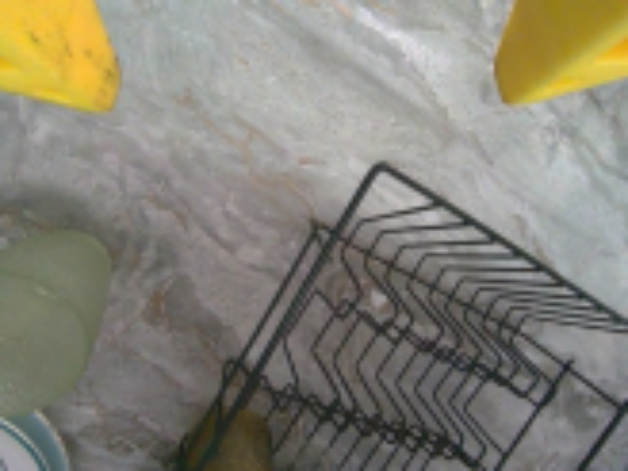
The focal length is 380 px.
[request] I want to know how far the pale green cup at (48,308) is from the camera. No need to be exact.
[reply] About 18 centimetres.
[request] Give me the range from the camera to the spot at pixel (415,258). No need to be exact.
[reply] About 37 centimetres.
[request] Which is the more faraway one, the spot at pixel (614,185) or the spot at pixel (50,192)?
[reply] The spot at pixel (614,185).
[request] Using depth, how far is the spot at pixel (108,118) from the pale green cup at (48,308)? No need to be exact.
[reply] About 15 centimetres.
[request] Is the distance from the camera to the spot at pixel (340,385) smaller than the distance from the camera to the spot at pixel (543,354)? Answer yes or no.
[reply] Yes.
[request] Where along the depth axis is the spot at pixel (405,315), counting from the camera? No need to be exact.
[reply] About 38 centimetres.
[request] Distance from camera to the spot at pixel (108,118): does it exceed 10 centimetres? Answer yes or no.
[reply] Yes.
